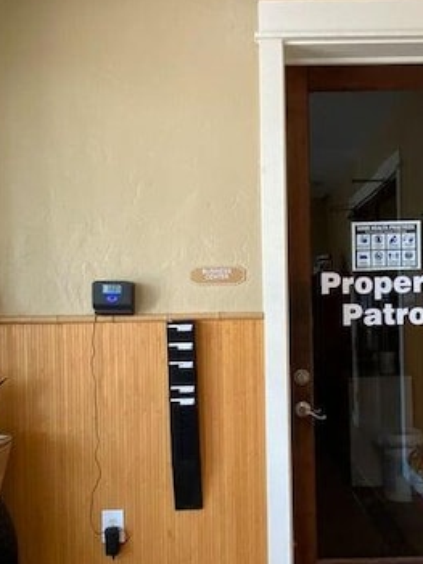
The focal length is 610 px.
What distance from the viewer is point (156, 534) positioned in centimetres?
231

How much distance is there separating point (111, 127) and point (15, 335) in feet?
2.85

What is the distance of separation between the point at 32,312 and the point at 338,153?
1358 millimetres

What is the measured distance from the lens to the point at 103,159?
240 centimetres

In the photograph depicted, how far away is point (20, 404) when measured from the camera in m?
2.37

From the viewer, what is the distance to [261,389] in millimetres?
2307

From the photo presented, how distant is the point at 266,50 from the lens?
2.35 m

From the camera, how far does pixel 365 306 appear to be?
244cm

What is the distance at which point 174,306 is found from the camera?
7.70 feet

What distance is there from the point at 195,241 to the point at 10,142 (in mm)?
799

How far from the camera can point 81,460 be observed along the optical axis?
7.68ft

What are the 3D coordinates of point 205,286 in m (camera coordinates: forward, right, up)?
(2.35, -0.02, -0.03)

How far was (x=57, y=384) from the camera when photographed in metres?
2.36

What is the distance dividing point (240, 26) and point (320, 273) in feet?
3.25

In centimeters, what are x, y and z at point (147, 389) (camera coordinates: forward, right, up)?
(233, -24, -42)

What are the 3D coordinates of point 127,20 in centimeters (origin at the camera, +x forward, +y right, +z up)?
(243, -31, 98)

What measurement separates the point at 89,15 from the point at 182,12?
1.16 ft

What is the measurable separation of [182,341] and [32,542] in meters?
0.97
